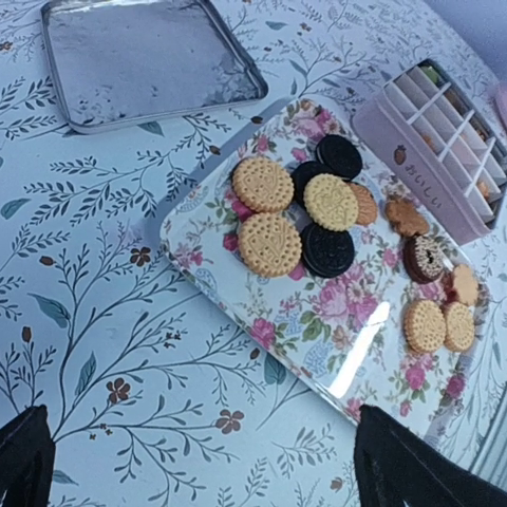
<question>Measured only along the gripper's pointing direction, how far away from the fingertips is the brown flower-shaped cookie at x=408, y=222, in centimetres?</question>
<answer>21.5cm</answer>
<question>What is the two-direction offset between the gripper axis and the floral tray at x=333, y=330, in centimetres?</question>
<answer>9.8cm to the right, then 7.7cm down</answer>
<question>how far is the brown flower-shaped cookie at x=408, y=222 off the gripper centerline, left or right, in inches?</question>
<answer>7.4in to the right</answer>
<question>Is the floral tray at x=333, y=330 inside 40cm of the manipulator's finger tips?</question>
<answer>yes</answer>
